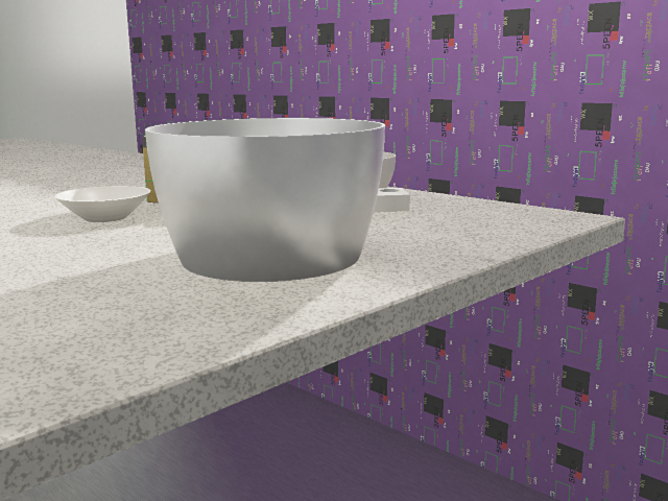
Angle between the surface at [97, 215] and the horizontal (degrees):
41 degrees
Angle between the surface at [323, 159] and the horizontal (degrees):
86 degrees
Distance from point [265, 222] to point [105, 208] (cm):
33.1 cm
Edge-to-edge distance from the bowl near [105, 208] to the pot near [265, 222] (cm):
14.0 cm
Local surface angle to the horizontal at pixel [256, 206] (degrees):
80 degrees
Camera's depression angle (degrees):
14 degrees
